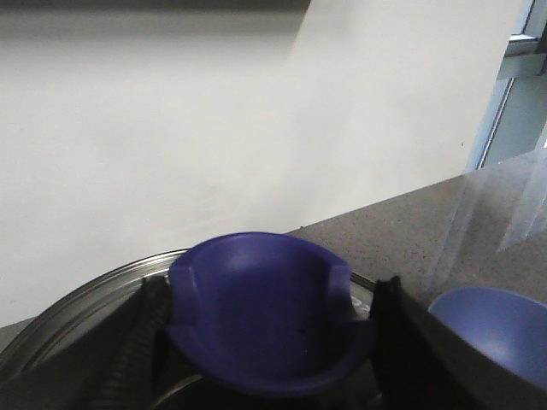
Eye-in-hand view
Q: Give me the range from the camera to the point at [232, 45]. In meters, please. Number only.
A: 0.389
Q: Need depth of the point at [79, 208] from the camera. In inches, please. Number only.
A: 14.7
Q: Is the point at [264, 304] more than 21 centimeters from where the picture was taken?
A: no
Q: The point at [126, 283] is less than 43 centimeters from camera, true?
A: yes
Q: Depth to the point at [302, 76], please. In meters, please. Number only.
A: 0.449
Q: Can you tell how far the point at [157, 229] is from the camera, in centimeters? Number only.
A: 43.4
